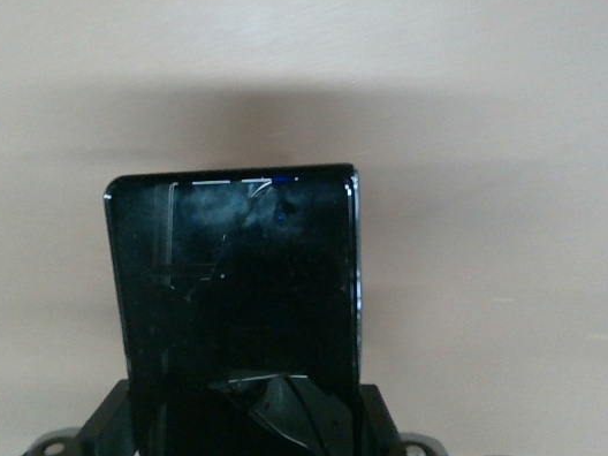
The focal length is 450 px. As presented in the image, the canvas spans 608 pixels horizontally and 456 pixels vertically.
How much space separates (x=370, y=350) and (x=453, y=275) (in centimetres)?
5.5

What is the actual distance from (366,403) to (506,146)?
0.412 ft

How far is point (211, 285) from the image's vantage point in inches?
4.99

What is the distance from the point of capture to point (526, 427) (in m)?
0.244

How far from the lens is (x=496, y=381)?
0.234 meters

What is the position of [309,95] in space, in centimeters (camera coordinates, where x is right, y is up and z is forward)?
(0.2, 5.5, 18.6)

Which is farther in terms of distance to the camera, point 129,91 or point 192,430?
point 129,91

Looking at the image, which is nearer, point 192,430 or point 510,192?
point 192,430

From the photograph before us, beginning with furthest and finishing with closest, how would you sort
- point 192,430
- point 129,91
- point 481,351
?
point 481,351, point 129,91, point 192,430

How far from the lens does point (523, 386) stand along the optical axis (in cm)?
23.5

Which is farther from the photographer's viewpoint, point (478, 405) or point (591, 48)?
point (478, 405)

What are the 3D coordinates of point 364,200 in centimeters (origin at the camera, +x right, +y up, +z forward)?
(2.7, 1.2, 20.1)

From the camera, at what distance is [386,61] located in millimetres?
182

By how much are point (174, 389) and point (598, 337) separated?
0.208m

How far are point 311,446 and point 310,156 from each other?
11.4cm

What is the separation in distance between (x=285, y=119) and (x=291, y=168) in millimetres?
74

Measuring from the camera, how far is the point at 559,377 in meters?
0.234

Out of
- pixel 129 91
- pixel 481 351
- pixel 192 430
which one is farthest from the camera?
pixel 481 351

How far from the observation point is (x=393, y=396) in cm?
23.6

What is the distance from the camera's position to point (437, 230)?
0.676 ft

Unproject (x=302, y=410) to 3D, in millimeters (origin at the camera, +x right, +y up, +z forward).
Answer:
(-1, -55, 133)

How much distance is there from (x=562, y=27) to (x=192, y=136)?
0.506 ft

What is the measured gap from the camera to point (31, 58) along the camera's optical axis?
17.7cm
